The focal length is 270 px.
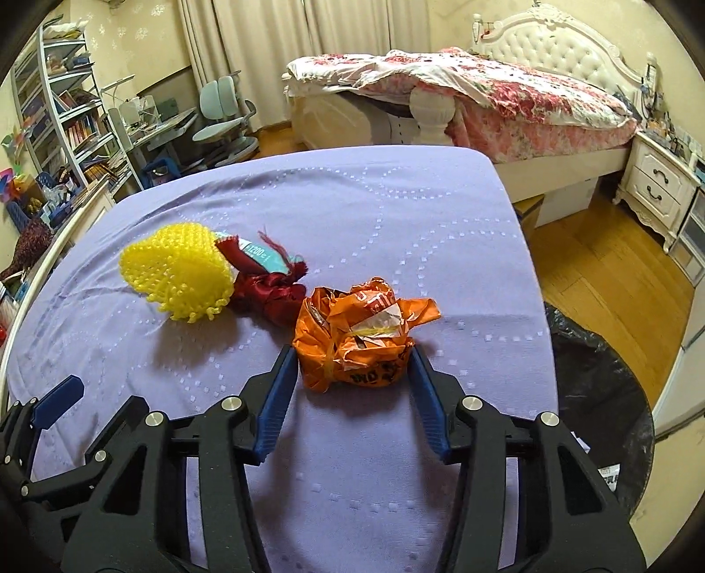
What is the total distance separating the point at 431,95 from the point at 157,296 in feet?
1.702

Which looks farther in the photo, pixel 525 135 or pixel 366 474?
pixel 525 135

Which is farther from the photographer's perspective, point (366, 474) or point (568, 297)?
point (568, 297)

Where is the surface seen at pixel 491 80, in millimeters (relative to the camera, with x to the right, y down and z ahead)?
(364, -539, 495)

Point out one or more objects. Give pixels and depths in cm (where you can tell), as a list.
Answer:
- dark red ribbon (268, 295): 14.8 cm
- purple sheet (352, 211): 21.6 cm
- black trash bag (591, 383)
- yellow foam net (180, 269)
- wood floor (599, 265)
- crumpled orange bag (357, 334): 10.5 cm

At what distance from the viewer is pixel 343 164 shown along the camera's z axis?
27.6 cm

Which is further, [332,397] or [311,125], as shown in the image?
[311,125]

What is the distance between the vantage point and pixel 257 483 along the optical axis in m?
0.096

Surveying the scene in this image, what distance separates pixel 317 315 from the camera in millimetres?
116

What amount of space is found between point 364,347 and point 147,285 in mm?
126

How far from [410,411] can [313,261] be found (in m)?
0.117

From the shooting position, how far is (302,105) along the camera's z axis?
1.492m

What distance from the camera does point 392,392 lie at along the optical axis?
11.8 cm

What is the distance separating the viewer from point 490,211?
0.627 feet

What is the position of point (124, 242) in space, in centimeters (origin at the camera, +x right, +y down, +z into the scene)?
(-31.7, -5.8, 27.3)

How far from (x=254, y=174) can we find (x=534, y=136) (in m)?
0.774

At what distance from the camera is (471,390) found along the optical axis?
11.1cm

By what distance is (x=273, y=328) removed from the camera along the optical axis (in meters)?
0.153
